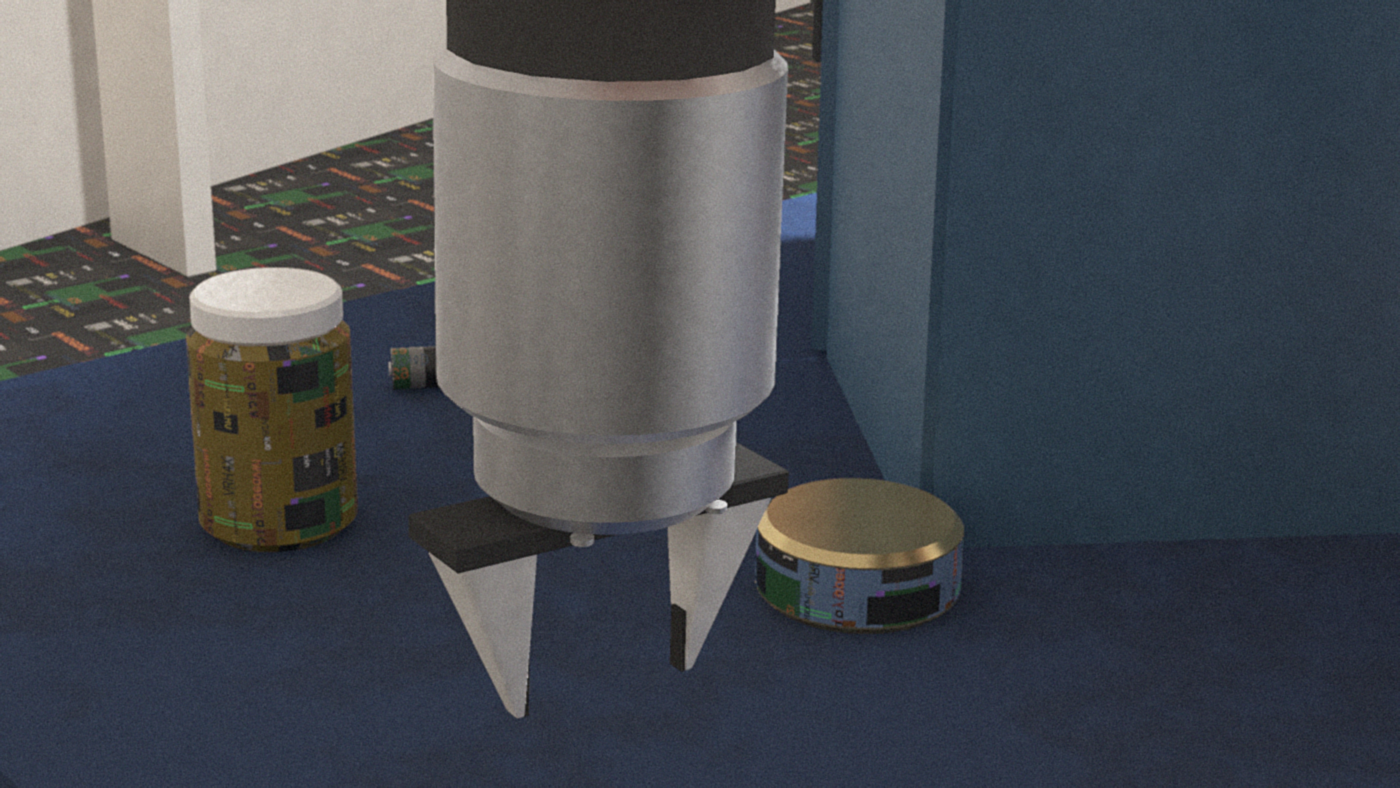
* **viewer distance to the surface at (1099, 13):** 90.8 cm
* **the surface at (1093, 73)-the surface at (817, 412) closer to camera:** the surface at (1093, 73)
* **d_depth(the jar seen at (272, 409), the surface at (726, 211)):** 49.5 cm
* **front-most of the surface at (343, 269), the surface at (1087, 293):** the surface at (1087, 293)
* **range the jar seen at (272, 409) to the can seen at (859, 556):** 25.2 cm
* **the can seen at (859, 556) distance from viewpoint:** 89.5 cm
